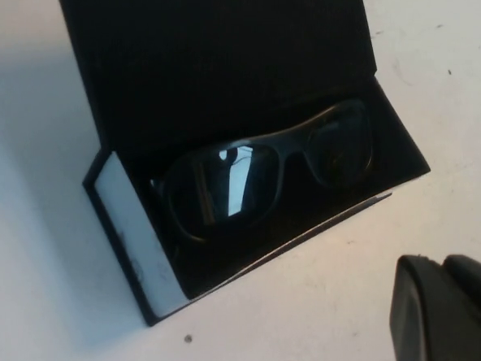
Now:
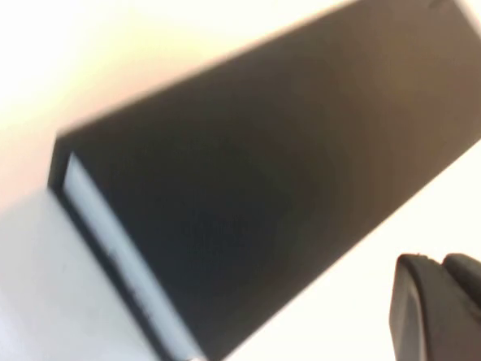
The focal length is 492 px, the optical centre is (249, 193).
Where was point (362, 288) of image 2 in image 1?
[300, 291]
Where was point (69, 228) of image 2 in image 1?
[97, 212]
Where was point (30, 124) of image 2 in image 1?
[81, 139]
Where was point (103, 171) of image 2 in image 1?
[131, 171]
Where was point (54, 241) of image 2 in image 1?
[86, 219]
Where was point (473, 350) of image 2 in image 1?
on the gripper
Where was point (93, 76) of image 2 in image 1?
hidden
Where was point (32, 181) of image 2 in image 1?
[77, 177]
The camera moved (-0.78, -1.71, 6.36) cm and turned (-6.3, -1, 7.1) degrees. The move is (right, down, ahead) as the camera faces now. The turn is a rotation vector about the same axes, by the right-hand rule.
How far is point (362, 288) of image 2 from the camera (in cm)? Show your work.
Same point in image 1: (300, 291)
Lens distortion: small
Without the rotation = (300, 291) rotated by (6.3, 1, -7.1) degrees = (316, 229)
Shift in y = 229 - 288 = -59 px
Pixels from centre = 229 - 193 = 36 px
Depth = (focal length * move down - pixels from centre * move ahead) / shift = (492 * (-1.71) - 36 * 6.36) / (-59) = (-841.32 - 228.96) / (-59) = -1070.28 / (-59) = 18.1 cm
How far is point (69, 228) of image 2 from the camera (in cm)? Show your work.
Same point in image 1: (97, 212)
Lens distortion: small
Without the rotation = (97, 212) rotated by (6.3, 1, -7.1) degrees = (107, 176)
Shift in y = 176 - 228 = -52 px
Pixels from centre = 176 - 193 = -17 px
Depth = (focal length * move down - pixels from centre * move ahead) / shift = (492 * (-1.71) - (-17) * 6.36) / (-52) = (-841.32 - (-108.12)) / (-52) = -733.2 / (-52) = 14.1 cm
